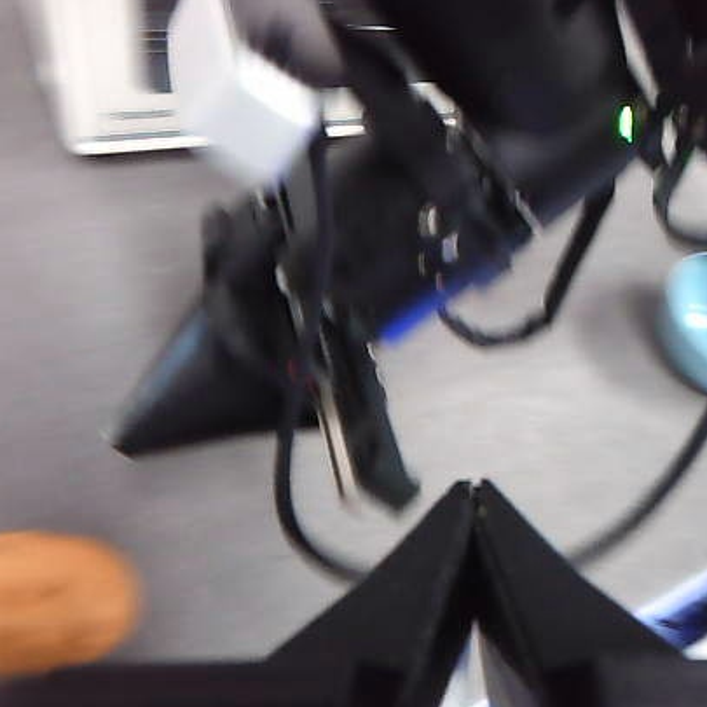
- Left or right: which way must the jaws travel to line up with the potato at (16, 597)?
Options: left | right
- left
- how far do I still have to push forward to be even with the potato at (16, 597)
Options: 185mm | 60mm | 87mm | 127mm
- 185mm
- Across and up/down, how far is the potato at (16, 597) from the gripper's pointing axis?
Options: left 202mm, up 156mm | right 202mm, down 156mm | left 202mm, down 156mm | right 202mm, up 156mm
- left 202mm, down 156mm
